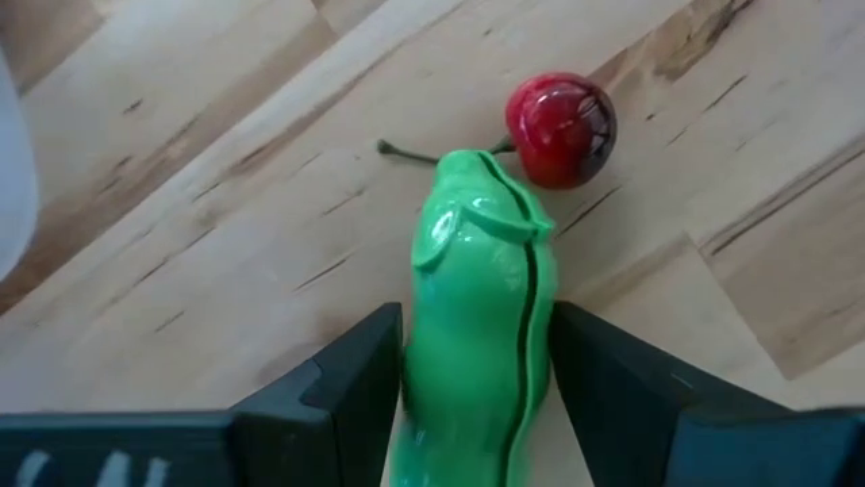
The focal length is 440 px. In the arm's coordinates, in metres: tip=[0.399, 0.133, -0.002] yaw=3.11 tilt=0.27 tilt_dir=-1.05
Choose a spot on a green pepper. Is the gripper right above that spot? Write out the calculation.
Green pepper: pixel (476, 311)
Spot straight below the gripper: (477, 320)
Error right in the picture ≈ 0.001 m
Error up in the picture ≈ 0.009 m
Picture right, in the arm's axes = (cos(yaw), sin(yaw)) = (cos(3.11), sin(3.11)) = (-1.000, 0.032)
Picture up, in the arm's axes = (-sin(yaw), cos(yaw)) = (-0.032, -1.000)
Move = error right × picture right + error up × picture up = 0.001 × (-1.000, 0.032) + 0.009 × (-0.032, -1.000) = (-0.001, -0.009) m
Goal = tip + move = (0.399, 0.133) + (-0.001, -0.009) = (0.398, 0.124) m
Distance to move = √((-0.001)² + (-0.009)²) = 0.009 m
Lined up (within 0.02 m)? 0.009 < 0.02, so yes
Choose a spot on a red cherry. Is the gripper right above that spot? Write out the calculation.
Red cherry: pixel (561, 127)
Spot straight below the gripper: (477, 320)
Error right in the picture ≈ 0.017 m
Error up in the picture ≈ 0.046 m
Picture right, in the arm's axes = (cos(yaw), sin(yaw)) = (cos(3.11), sin(3.11)) = (-1.000, 0.032)
Picture up, in the arm's axes = (-sin(yaw), cos(yaw)) = (-0.032, -1.000)
Move = error right × picture right + error up × picture up = 0.017 × (-1.000, 0.032) + 0.046 × (-0.032, -1.000) = (-0.018, -0.045) m
Goal = tip + move = (0.399, 0.133) + (-0.018, -0.045) = (0.381, 0.088) m
Distance to move = √((-0.018)² + (-0.045)²) = 0.048 m
Lined up (within 0.02 m)? 0.048 ≥ 0.02, so no
